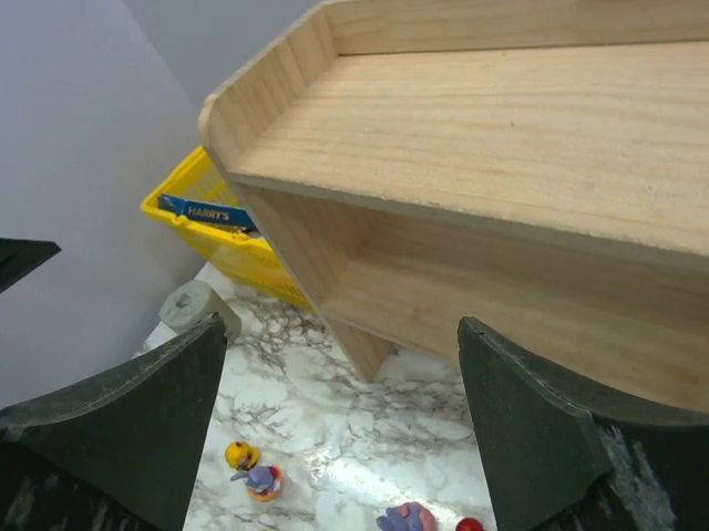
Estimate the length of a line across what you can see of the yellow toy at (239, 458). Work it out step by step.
True size ≈ 3.7 cm
Edges: (235, 468), (247, 444)
Apparent size = √((247 - 235)² + (468 - 444)²) = 27 px
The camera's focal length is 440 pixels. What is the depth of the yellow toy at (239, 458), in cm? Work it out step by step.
Depth = focal length × true size / apparent size = 440 × 3.7 / 27 = 60.3 cm
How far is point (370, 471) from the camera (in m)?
0.599
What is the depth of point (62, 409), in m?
0.073
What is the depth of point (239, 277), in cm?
89.2
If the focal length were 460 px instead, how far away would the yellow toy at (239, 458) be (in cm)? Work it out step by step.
Depth = focal length × true size / apparent size = 460 × 3.7 / 27 = 63.0 cm
